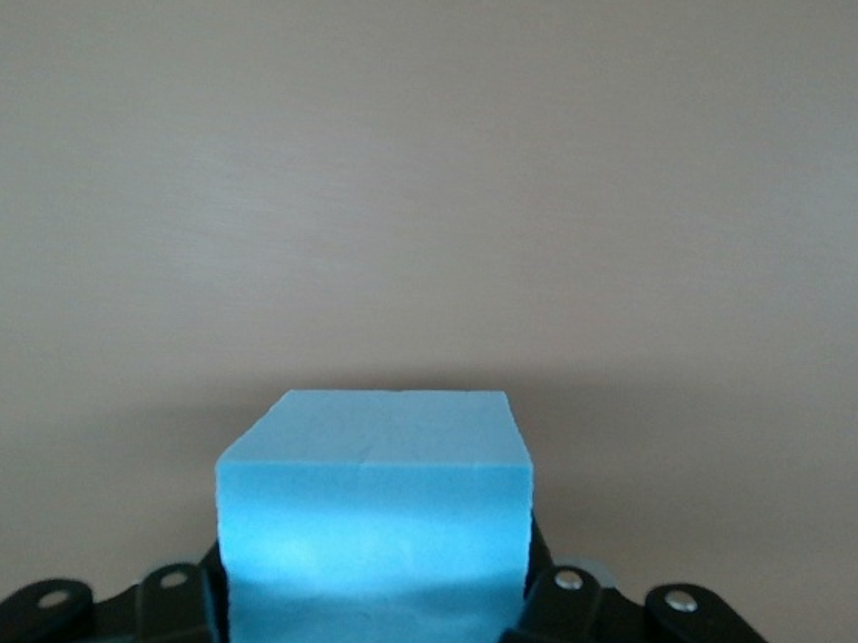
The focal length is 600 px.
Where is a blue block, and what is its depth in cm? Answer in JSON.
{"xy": [375, 508], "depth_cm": 12.2}
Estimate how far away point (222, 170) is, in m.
0.243
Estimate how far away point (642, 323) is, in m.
0.263
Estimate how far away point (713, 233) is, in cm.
26.6
